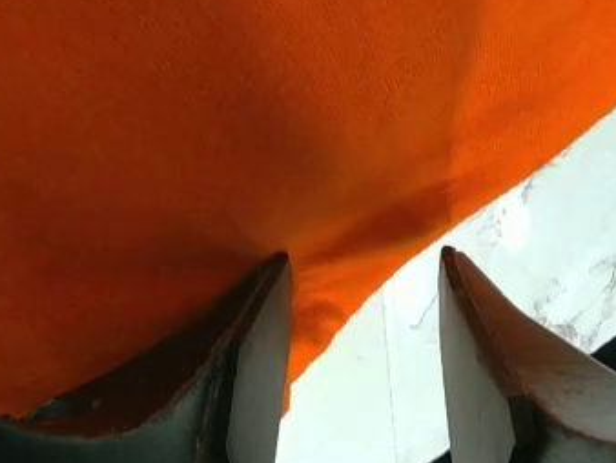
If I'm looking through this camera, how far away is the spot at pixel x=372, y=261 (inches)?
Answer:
Close to 6.6 in.
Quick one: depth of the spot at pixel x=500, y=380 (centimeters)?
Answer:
I'd estimate 8.2 cm.
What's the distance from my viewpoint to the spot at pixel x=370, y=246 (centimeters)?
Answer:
16.3 cm, roughly.
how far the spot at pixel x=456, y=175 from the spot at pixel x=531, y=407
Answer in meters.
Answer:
It comes to 0.098 m.
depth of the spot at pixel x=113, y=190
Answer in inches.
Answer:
4.8 in, roughly.
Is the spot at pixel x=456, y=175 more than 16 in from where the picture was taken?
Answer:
No
